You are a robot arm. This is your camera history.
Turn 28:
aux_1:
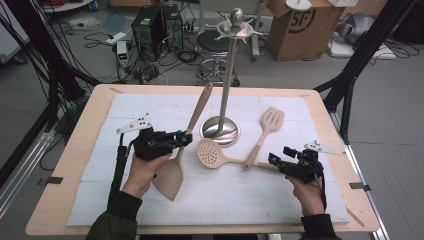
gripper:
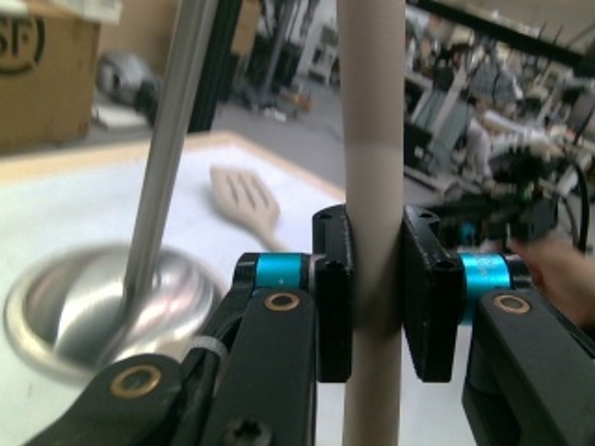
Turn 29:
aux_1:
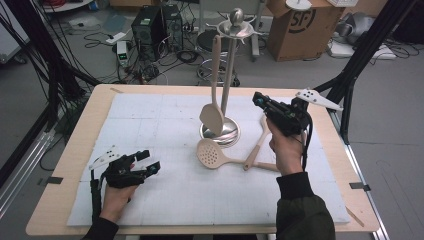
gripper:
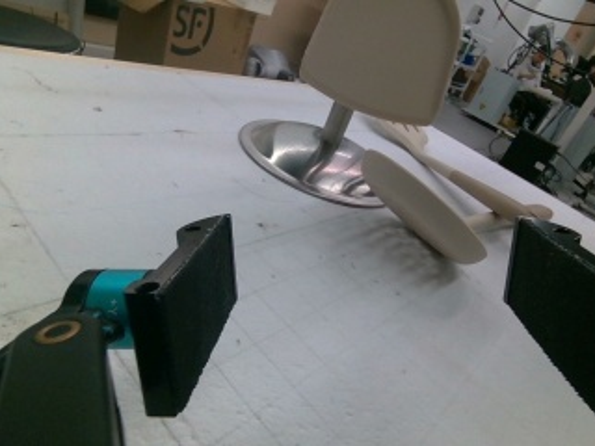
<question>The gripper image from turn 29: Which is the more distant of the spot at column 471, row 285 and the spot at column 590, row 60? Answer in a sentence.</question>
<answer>For the spot at column 471, row 285 versus the spot at column 590, row 60, the deeper object is the spot at column 590, row 60.</answer>
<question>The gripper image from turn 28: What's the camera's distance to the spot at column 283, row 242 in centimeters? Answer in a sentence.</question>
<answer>The camera is separated from the spot at column 283, row 242 by 45.5 centimetres.</answer>
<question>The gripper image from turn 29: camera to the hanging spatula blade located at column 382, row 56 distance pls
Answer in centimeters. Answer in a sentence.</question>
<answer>Looking through the camera, the hanging spatula blade located at column 382, row 56 is about 27.8 centimetres away.</answer>
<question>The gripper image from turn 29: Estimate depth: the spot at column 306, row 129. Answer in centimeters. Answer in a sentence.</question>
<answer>The estimated depth of the spot at column 306, row 129 from the camera is 38.1 centimetres.</answer>
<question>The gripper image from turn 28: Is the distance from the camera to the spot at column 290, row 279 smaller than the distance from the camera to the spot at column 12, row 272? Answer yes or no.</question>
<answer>yes</answer>
